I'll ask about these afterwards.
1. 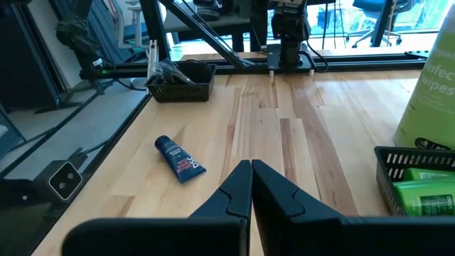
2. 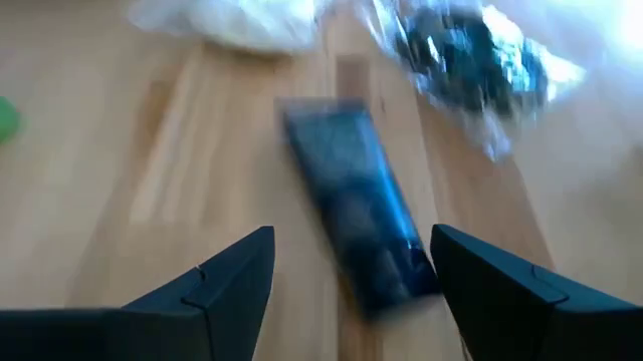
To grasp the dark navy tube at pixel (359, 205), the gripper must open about 1.3 inches.
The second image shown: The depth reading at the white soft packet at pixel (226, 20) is 7.0 inches.
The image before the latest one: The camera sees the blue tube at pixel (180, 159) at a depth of 14.7 inches.
